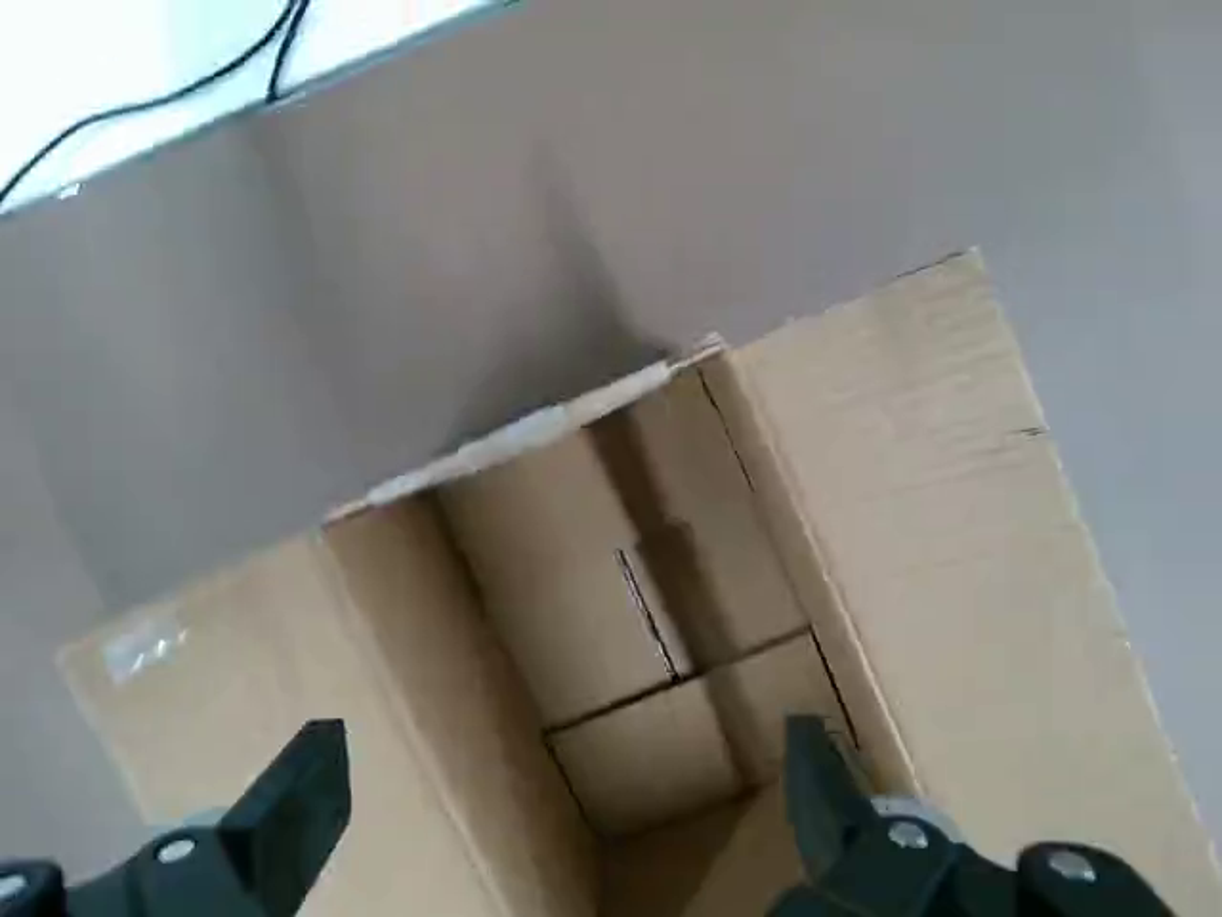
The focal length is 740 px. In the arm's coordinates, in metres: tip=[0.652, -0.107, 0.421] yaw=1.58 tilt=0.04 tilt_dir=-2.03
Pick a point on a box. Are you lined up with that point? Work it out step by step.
Box: pixel (562, 629)
Where the gripper would land: (621, 479)
Gap right in the image ≈ -0.047 m
Gap up in the image ≈ -0.120 m
Image right, in the arm's axes = (cos(yaw), sin(yaw)) = (cos(1.58), sin(1.58)) = (-0.009, 1.000)
Image up, in the arm's axes = (-sin(yaw), cos(yaw)) = (-1.000, -0.009)
Move = gap right × image right + gap up × image up = -0.047 × (-0.009, 1.000) + (-0.120) × (-1.000, -0.009) = (0.120, -0.046) m
Target = tip + move = (0.652, -0.107) + (0.120, -0.046) = (0.772, -0.153) m
Distance to move = √(0.120² + (-0.046)²) = 0.129 m
Lined up (within 0.02 m)? 0.129 ≥ 0.02, so no
